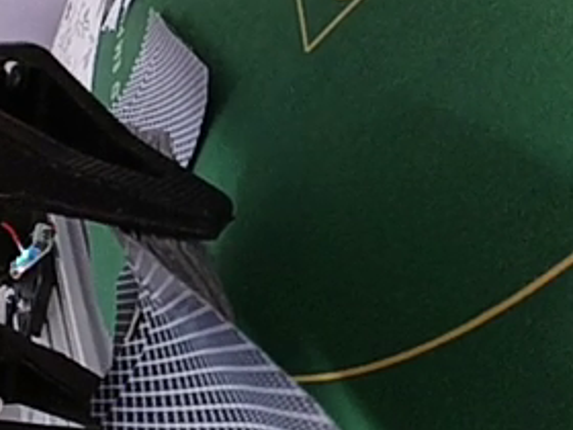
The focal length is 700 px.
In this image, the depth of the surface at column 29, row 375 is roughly 7.1 in.
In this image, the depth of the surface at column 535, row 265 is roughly 4.9 in.
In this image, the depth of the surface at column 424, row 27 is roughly 6.4 in.
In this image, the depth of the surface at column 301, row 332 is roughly 7.2 in.
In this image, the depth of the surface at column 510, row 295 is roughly 5.0 in.
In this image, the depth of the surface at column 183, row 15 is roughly 12.1 in.
